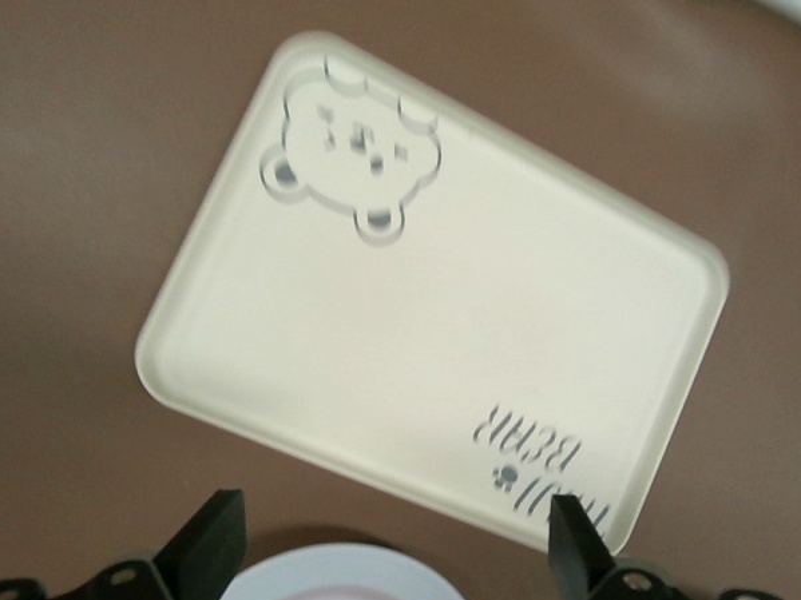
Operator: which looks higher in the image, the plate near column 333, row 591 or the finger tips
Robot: the finger tips
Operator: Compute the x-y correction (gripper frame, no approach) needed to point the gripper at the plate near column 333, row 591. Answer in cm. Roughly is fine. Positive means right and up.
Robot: -6, -13
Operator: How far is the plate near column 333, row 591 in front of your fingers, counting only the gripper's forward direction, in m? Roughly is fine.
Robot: 0.17
